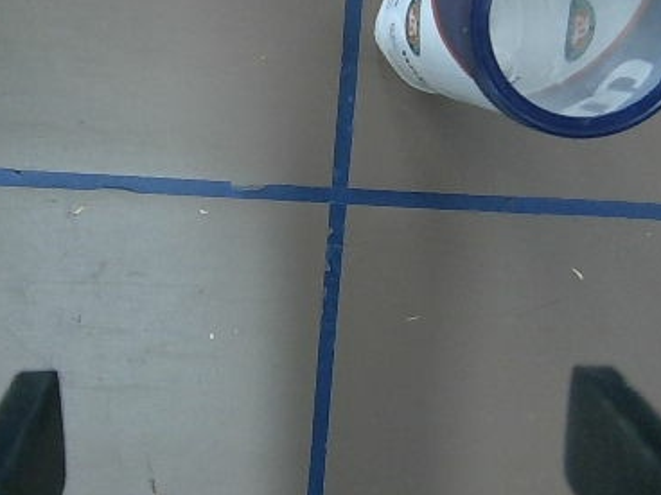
depth to the spot at pixel (573, 94) = 300 mm
estimated depth of the spot at pixel (352, 436) = 538 mm
the spot at pixel (600, 309) depth (from camera) = 531 mm
